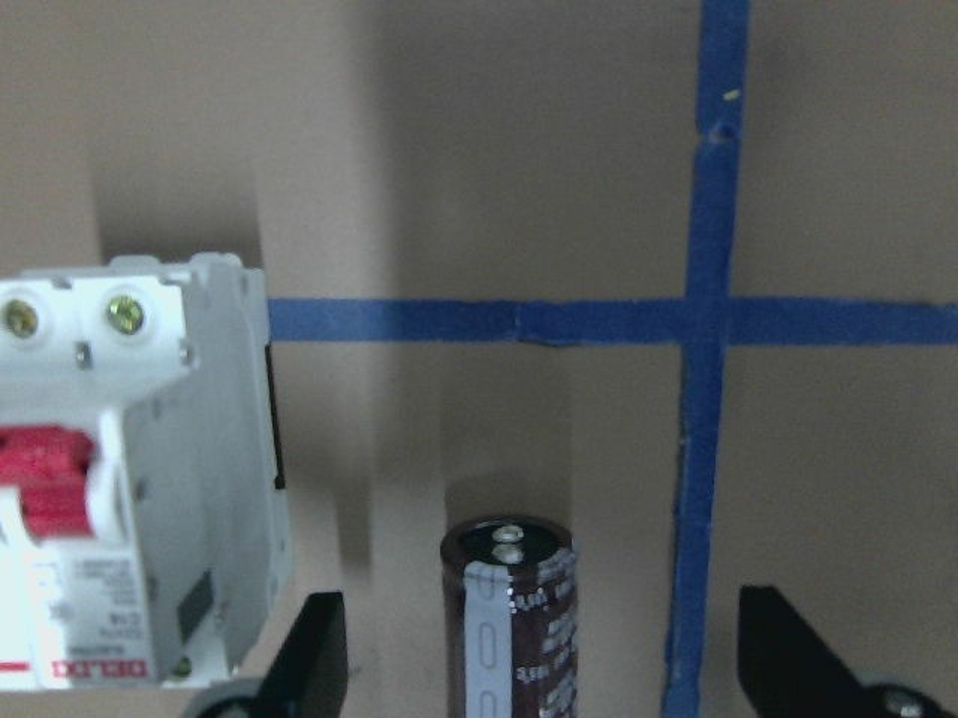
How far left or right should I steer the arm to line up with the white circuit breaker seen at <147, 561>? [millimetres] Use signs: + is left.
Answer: 63
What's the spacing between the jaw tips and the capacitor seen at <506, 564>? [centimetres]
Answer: 2.3
